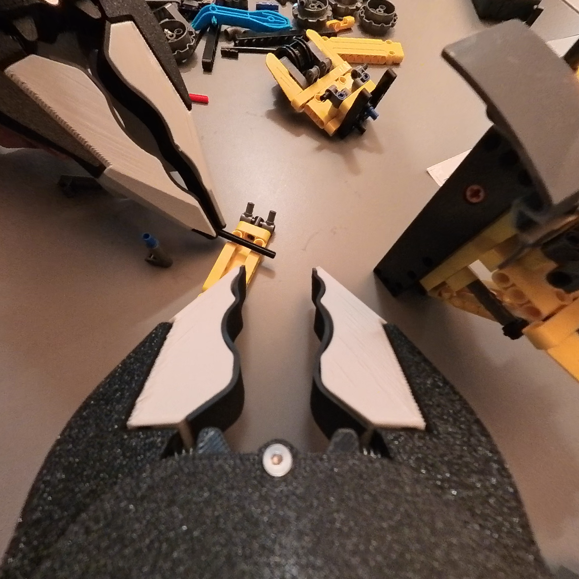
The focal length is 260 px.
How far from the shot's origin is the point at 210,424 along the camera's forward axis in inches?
2.57

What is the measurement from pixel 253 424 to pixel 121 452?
0.316 ft

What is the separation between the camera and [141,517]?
0.04 m

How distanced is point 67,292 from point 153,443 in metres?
0.15

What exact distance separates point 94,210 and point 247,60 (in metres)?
0.20

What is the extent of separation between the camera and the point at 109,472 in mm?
52

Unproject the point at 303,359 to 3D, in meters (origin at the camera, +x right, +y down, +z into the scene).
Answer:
(0.008, 0.043, 0.157)

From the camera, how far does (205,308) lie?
10.0cm

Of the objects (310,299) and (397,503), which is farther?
(310,299)

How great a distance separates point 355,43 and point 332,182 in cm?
16.5

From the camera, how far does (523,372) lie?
16.6 centimetres

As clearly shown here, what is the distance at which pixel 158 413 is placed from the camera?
6.3 cm

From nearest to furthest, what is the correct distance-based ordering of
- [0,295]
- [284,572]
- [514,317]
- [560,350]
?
[284,572] → [560,350] → [514,317] → [0,295]

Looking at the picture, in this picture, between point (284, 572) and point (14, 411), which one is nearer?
point (284, 572)

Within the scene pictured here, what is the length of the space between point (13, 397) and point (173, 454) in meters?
0.15

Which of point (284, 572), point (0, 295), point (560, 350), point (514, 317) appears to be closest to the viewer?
point (284, 572)

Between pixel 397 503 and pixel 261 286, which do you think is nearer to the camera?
pixel 397 503

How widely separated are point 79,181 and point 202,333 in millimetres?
172

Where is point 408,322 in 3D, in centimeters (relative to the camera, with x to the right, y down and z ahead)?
(7.8, 2.2, 17.1)

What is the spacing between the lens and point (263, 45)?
0.26m

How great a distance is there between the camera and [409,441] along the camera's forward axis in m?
0.06

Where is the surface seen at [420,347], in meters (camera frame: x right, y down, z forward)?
(0.083, 0.037, 0.166)

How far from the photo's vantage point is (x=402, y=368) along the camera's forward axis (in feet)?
0.25
